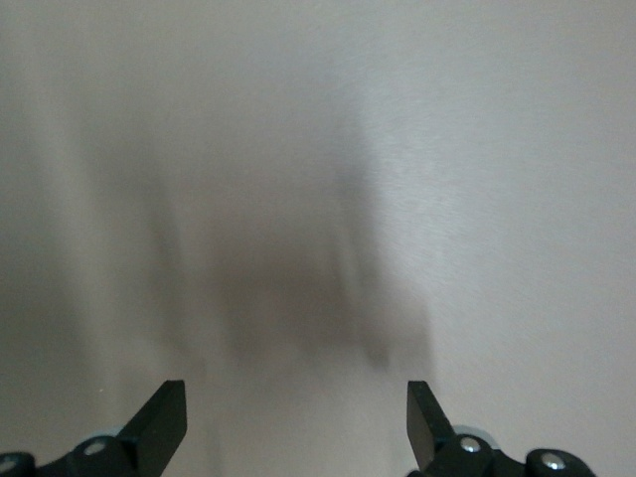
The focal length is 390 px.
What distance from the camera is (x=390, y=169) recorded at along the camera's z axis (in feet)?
0.560

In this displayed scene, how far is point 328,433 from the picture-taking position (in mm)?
187

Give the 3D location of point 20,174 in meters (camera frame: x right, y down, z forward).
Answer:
(-0.141, -0.032, 0.179)

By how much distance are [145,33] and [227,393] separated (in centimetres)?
16.9

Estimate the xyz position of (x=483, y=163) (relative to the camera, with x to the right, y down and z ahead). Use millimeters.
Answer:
(71, -35, 168)

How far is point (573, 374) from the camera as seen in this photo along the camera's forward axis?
0.178 metres

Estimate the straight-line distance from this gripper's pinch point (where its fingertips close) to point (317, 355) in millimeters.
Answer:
22

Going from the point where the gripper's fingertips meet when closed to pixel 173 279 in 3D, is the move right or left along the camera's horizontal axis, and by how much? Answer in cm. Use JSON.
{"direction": "left", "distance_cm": 5.9}

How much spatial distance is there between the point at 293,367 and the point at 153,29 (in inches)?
6.52

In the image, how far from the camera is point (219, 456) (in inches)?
7.52

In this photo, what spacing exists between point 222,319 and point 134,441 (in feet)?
0.237

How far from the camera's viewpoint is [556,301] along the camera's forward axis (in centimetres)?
17.4

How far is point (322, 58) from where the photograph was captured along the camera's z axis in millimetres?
166

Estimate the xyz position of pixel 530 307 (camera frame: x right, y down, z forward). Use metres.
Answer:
(0.096, 0.030, 0.175)

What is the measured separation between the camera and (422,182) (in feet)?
0.559

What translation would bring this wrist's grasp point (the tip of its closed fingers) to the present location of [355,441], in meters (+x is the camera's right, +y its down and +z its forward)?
(0.027, 0.035, 0.023)

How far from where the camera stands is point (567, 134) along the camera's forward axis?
165 millimetres

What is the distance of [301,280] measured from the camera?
0.178 metres

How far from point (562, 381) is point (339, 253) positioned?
0.395 feet

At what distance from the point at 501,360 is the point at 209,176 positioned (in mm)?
159

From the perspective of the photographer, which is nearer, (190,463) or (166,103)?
(166,103)

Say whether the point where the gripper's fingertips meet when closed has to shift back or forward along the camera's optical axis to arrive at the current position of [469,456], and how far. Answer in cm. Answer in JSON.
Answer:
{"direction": "back", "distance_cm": 6.5}

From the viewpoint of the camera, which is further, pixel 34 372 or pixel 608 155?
pixel 34 372

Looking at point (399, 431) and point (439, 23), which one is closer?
point (439, 23)
